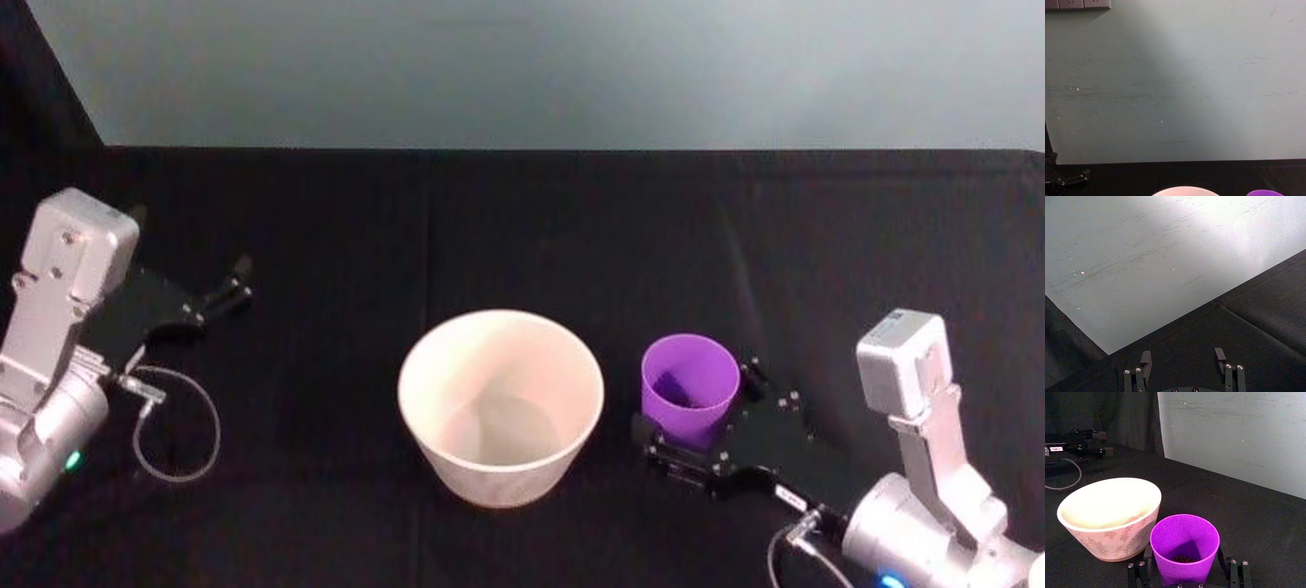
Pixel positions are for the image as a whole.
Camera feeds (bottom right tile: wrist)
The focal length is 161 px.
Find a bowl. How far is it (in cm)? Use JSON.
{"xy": [1106, 504], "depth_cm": 27.4}
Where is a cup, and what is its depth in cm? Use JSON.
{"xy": [1185, 545], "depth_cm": 16.5}
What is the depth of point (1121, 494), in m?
0.282
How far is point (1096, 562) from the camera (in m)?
0.224
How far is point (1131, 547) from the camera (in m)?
0.201
